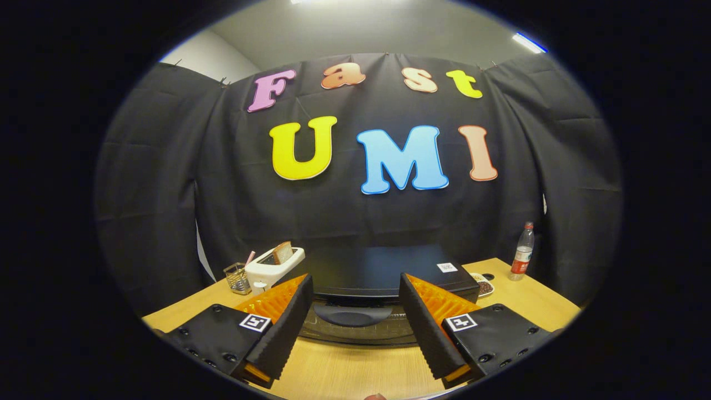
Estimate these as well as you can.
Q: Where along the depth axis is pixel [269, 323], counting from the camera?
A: About 2.3 in
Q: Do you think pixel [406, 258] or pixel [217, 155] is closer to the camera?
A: Pixel [406, 258]
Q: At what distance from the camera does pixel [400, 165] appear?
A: About 26.1 in
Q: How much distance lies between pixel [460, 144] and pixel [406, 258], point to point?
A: About 24.2 in
